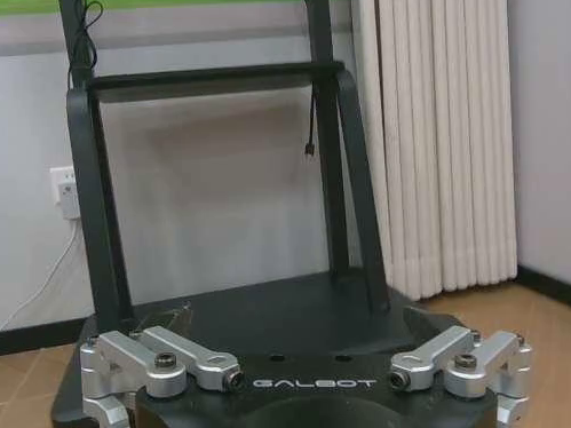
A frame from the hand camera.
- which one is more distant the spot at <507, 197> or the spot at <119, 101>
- The spot at <507, 197>.
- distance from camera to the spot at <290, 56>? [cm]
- 108.5 cm.
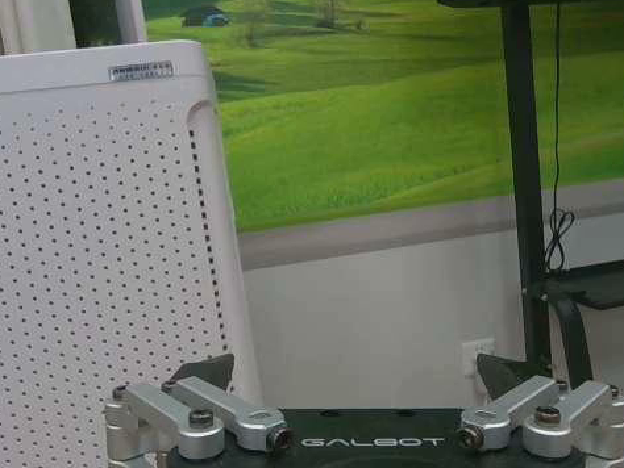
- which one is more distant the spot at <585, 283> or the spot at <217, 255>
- The spot at <585, 283>.
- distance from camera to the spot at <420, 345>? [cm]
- 120.9 cm.
